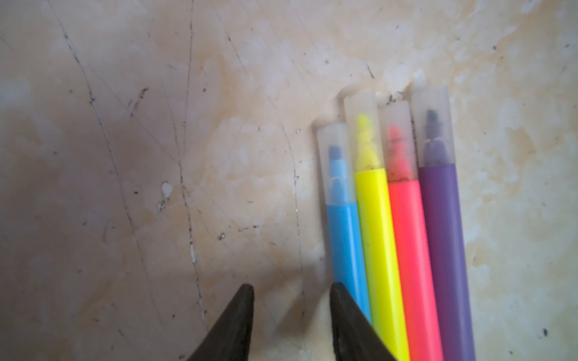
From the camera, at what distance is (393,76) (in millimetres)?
110

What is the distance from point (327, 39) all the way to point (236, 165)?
0.257 feet

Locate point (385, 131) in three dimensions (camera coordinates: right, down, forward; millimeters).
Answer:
(48, -23, 102)

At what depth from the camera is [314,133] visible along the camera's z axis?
0.353 ft

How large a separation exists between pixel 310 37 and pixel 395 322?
139mm

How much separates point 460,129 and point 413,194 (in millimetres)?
49

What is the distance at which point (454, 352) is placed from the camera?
100mm

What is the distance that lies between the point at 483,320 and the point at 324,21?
0.563 ft

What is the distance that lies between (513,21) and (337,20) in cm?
9.9

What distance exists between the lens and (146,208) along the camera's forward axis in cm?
10.4

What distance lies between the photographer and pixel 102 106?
104 mm

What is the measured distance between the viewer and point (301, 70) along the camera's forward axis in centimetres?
10.8

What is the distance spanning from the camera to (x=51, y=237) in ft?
0.334

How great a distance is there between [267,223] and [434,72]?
117 mm

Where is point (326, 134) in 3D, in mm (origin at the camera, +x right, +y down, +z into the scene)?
(19, -21, 101)

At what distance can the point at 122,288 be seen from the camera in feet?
0.336

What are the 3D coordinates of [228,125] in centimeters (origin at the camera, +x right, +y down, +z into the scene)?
(-3.1, -2.6, 10.6)

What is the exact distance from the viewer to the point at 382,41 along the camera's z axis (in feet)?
0.360
